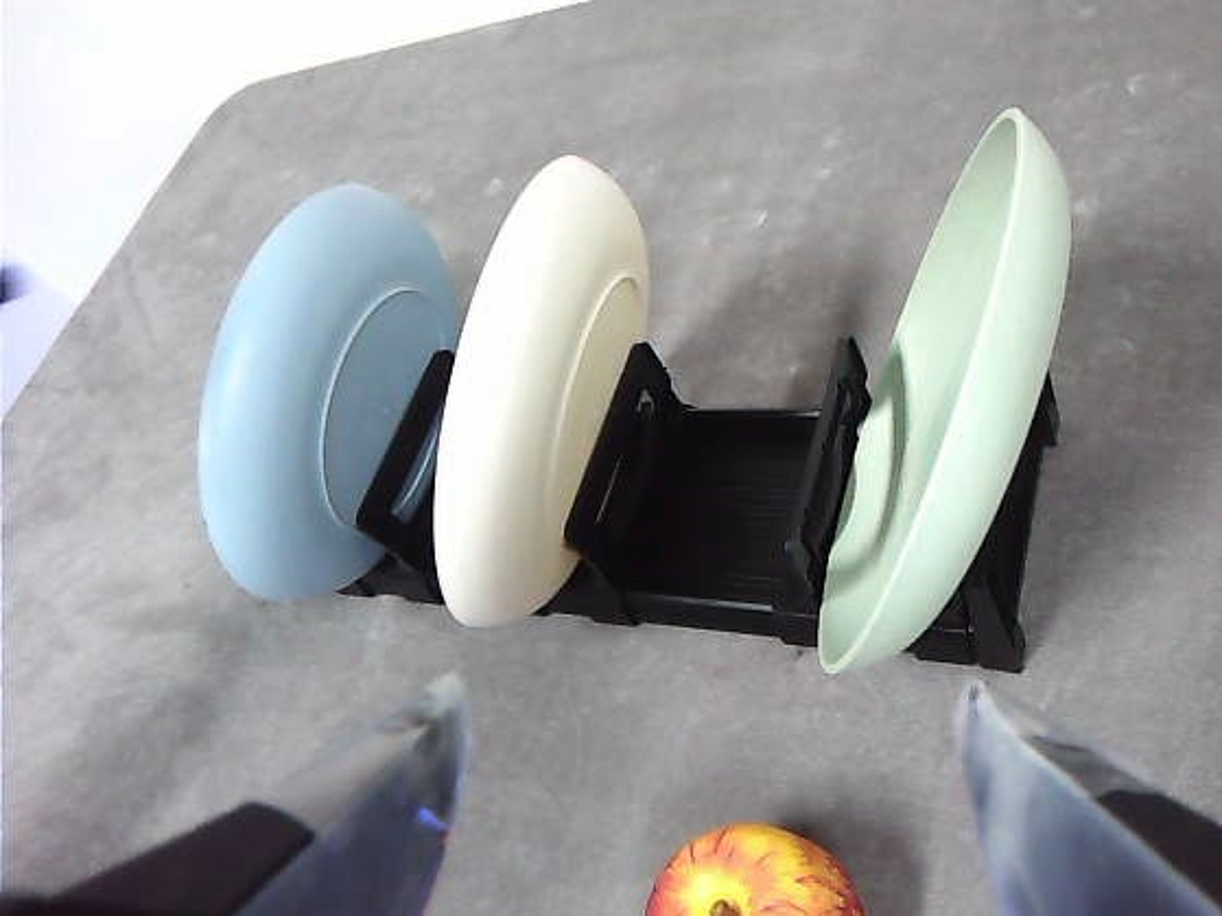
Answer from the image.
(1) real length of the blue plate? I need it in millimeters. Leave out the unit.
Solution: 186
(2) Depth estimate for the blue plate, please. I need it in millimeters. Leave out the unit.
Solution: 416
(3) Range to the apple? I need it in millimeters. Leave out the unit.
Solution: 316
